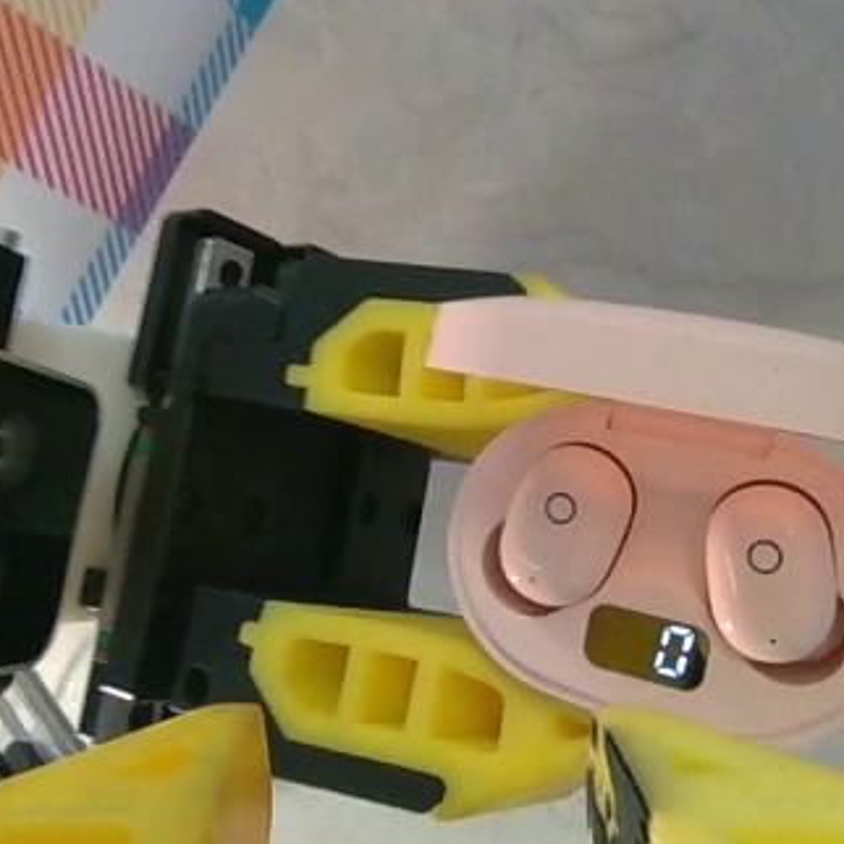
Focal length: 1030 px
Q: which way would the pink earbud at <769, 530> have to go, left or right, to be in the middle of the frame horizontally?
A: Left
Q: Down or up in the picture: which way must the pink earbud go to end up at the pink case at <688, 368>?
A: Up
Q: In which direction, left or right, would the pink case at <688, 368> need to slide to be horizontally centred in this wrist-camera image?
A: Left
